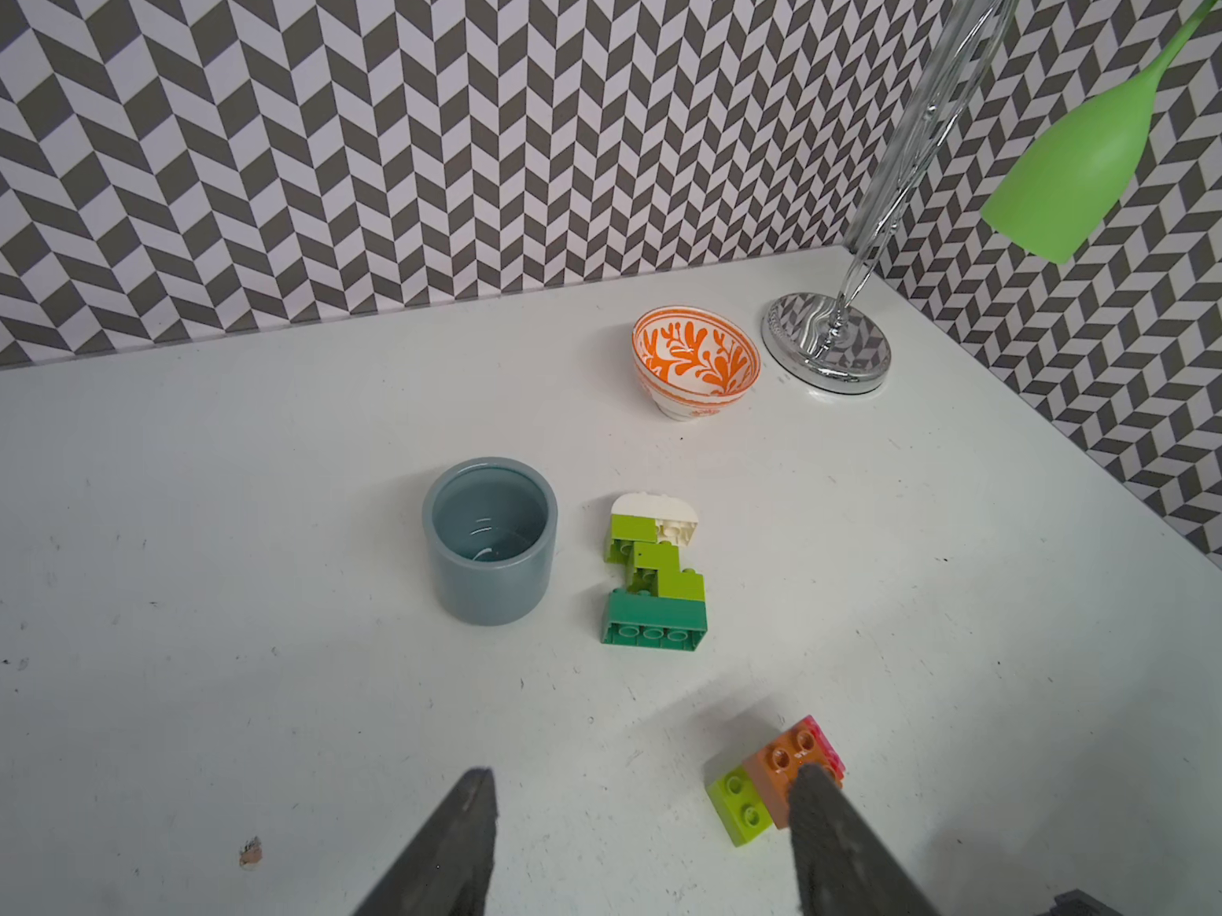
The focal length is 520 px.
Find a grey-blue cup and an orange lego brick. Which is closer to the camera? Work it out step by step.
Grey-blue cup: pixel (489, 505), depth ≈ 34.9 cm
Orange lego brick: pixel (804, 747), depth ≈ 28.1 cm
Comparison: 28.1 < 34.9
Answer: orange lego brick
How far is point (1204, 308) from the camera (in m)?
0.513
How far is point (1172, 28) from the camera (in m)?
0.482
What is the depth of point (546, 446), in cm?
43.7
